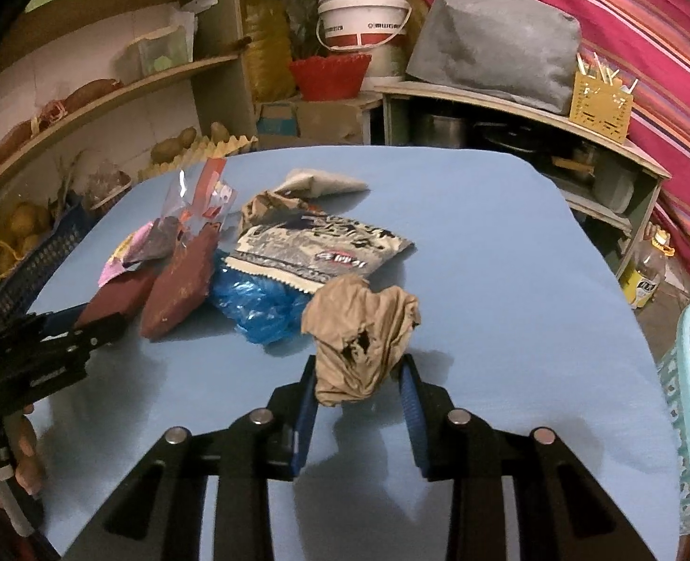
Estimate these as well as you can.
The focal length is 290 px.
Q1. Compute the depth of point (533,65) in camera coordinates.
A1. ~43.3 centimeters

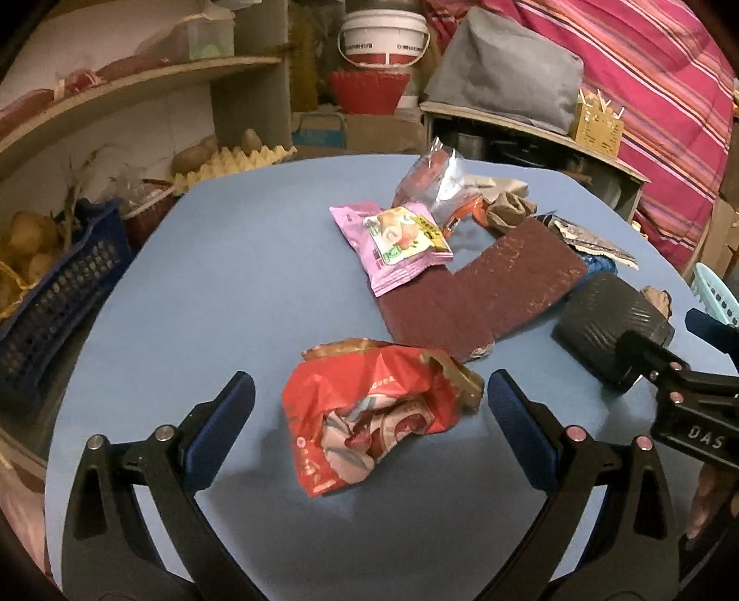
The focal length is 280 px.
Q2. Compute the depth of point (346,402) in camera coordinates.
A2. ~10.3 centimeters

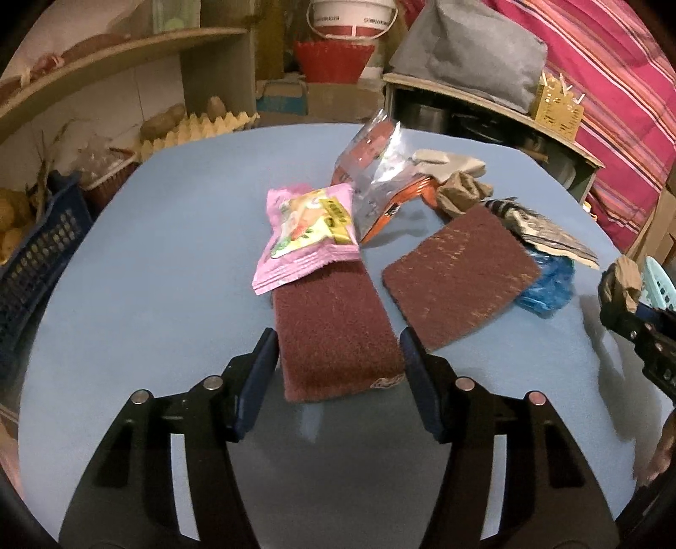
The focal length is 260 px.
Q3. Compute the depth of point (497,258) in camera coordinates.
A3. ~13.0 centimeters

